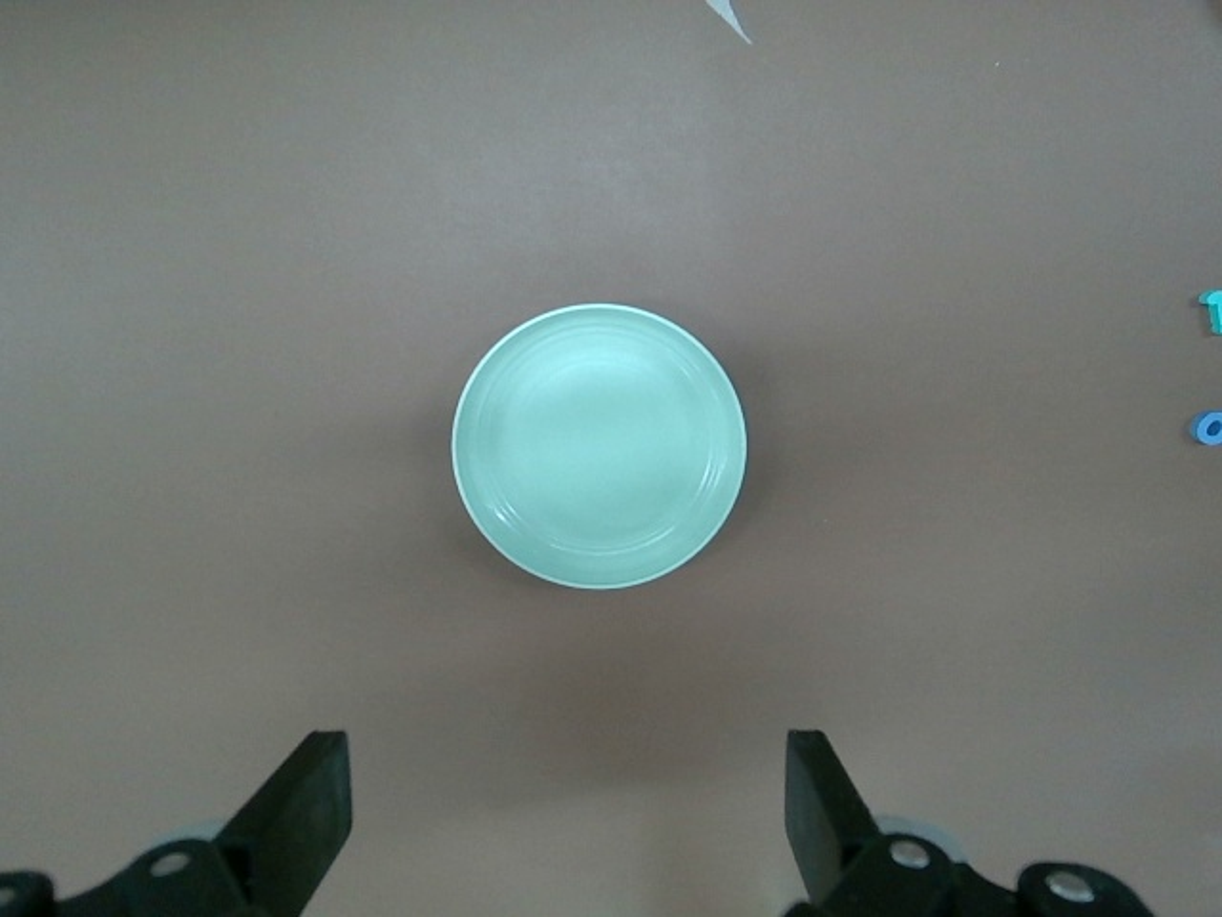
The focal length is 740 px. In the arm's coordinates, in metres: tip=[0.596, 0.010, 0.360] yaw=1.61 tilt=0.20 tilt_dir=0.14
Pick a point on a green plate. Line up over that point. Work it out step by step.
Green plate: at (600, 446)
Going straight down, the gripper lands at: (590, 407)
Gap right in the picture ≈ 0.006 m
Gap up in the picture ≈ -0.028 m
Picture right, in the arm's axes = (cos(yaw), sin(yaw)) = (cos(1.61), sin(1.61)) = (-0.039, 0.999)
Picture up, in the arm's axes = (-sin(yaw), cos(yaw)) = (-0.999, -0.039)
Move = gap right * picture right + gap up * picture up = 0.006 * (-0.039, 0.999) + (-0.028) * (-0.999, -0.039) = (0.028, 0.007) m
New position = tip + move = (0.596, 0.010) + (0.028, 0.007) = (0.624, 0.017) m
Length of the move = sqrt(0.028^2 + 0.007^2) = 0.029 m
Lined up before the move (within 0.02 m)? 0.029 >= 0.02, so no
